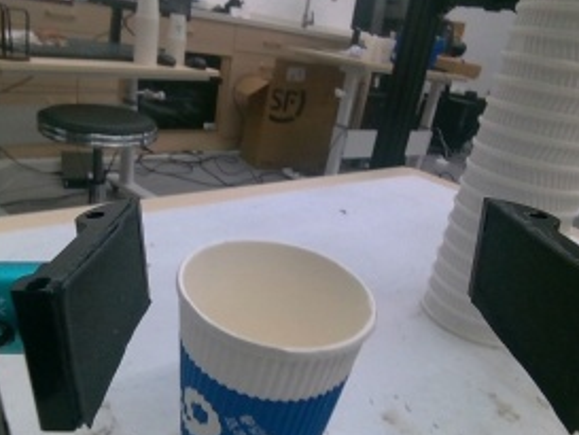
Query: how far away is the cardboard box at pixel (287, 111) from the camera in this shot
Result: About 2.73 metres.
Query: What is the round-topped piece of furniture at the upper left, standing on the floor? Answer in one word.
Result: Stool
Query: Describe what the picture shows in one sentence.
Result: A blue and white paper cup stands on a white table between two black gripper fingers, with a tall white ridged stack on the right and a cluttered room behind.
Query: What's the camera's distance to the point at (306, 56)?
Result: About 2.62 metres.
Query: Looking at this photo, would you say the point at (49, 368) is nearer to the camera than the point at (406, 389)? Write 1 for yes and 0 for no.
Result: 1
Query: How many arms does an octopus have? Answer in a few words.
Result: Eight arms
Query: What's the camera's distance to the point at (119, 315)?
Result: About 0.08 metres.
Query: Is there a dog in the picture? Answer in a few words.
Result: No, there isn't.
